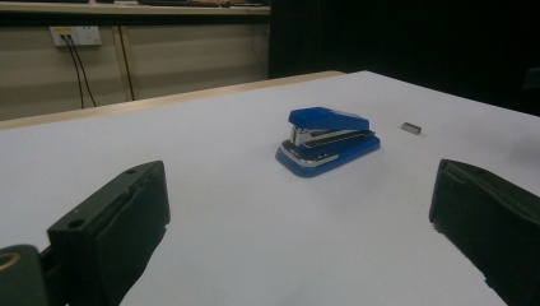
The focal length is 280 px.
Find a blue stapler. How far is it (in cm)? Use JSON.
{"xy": [333, 137], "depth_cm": 31.5}
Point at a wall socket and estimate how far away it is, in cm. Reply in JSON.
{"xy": [84, 36], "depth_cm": 119.9}
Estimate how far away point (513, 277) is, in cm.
6.2
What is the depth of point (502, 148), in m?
0.370
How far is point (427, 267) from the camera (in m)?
0.199
